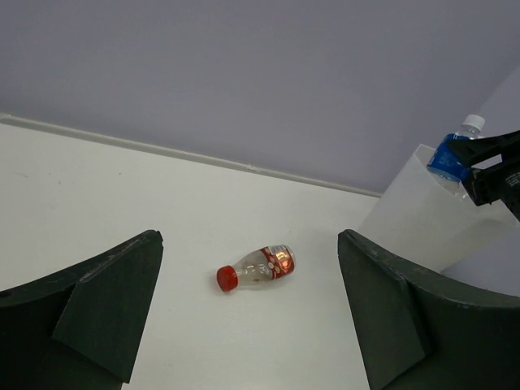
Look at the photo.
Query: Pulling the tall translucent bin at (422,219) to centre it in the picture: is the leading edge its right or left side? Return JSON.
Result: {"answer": "left"}
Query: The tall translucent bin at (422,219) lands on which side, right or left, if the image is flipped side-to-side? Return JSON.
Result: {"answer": "left"}
